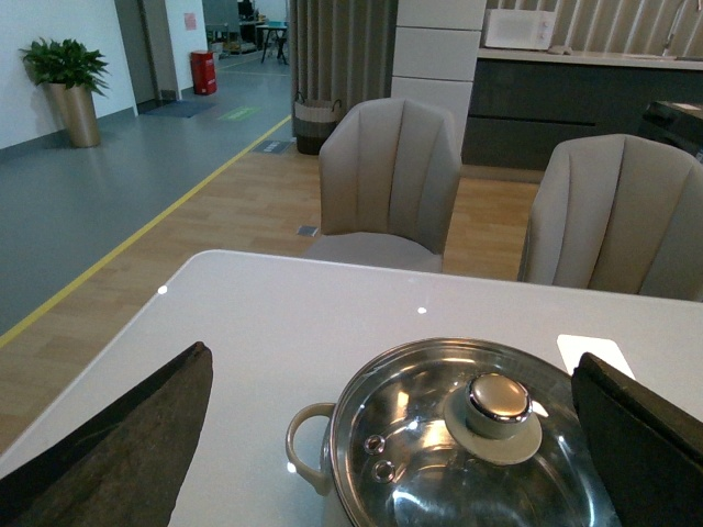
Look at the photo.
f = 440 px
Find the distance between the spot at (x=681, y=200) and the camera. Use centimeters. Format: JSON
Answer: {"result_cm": 101.5}
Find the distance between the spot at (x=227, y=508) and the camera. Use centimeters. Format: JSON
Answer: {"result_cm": 42.3}
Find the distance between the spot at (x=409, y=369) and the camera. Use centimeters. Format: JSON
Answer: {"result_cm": 41.0}
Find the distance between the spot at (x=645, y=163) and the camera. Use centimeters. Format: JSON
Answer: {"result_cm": 103.5}
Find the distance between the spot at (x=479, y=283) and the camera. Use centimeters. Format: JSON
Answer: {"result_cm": 79.3}
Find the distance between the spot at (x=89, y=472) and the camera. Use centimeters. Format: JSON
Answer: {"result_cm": 6.2}
